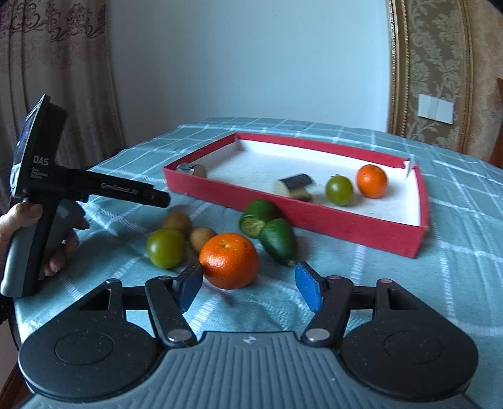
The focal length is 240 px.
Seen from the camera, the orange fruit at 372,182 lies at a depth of 26 centimetres.
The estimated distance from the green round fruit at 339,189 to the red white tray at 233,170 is 17 centimetres.
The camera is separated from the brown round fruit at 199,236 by 20 centimetres.
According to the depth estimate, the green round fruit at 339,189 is 25 centimetres from the camera.
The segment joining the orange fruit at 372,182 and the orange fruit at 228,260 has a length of 20 centimetres.
